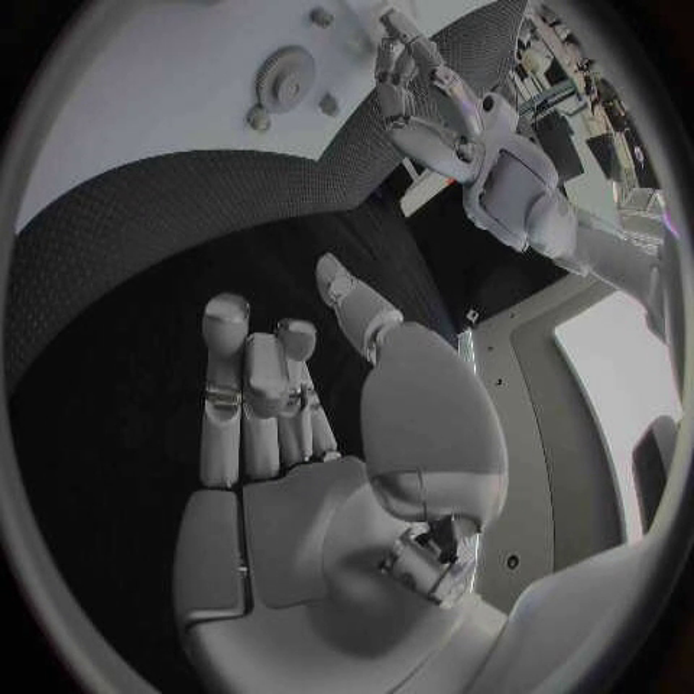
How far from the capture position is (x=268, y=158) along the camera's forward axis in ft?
0.66

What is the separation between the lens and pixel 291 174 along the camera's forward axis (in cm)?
26.7

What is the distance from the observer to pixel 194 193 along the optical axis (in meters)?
0.16

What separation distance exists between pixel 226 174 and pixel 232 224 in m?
0.10

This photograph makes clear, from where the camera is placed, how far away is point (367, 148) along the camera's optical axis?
13.36 inches

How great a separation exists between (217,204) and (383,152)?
1.376 ft

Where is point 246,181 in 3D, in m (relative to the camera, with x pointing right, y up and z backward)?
(-0.130, 0.179, -0.210)

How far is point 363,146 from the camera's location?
32.4 centimetres

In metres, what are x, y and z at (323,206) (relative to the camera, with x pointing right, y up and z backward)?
(-0.051, 0.304, -0.475)

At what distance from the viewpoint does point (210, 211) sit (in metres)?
0.20

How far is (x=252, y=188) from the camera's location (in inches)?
9.11

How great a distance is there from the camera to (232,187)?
0.649 feet

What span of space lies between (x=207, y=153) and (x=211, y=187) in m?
0.05

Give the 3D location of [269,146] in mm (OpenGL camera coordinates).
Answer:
(-90, 199, -184)

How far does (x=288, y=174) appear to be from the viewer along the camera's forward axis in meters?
0.26
